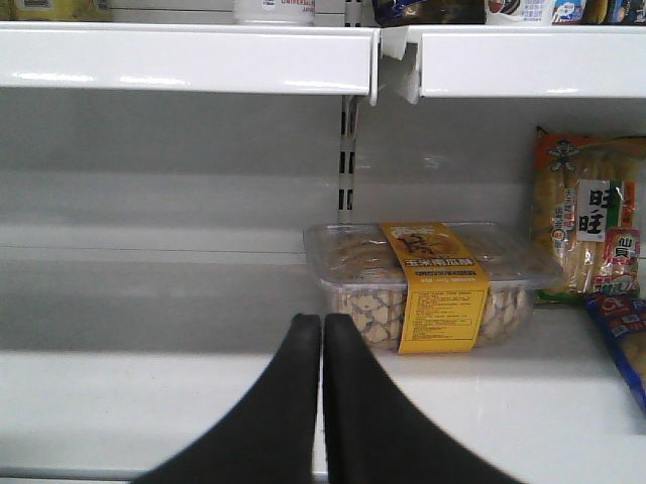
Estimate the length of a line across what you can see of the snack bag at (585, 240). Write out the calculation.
True size: about 18.7 cm
Edge pixels: (582, 297), (591, 137)
Size in the image = sqrt((591 - 582)^2 + (297 - 137)^2) = 160 px
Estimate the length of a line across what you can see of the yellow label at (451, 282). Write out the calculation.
True size: about 7.2 cm
Edge pixels: (408, 289), (487, 278)
Size in the image = sqrt((487 - 408)^2 + (289 - 278)^2) = 80 px
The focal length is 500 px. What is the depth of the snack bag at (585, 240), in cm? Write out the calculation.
Depth = focal length * true size / size in the image = 500 * 18.7 / 160 = 58.4 cm
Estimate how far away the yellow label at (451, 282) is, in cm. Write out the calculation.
Depth = focal length * true size / size in the image = 500 * 7.2 / 80 = 45.0 cm
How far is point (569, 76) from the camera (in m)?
0.226
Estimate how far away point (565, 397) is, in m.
0.428
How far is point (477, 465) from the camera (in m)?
0.062
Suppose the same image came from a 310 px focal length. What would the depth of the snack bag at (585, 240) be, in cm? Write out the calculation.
Depth = focal length * true size / size in the image = 310 * 18.7 / 160 = 36.2 cm
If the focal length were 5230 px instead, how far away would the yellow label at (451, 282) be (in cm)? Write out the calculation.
Depth = focal length * true size / size in the image = 5230 * 7.2 / 80 = 470.7 cm
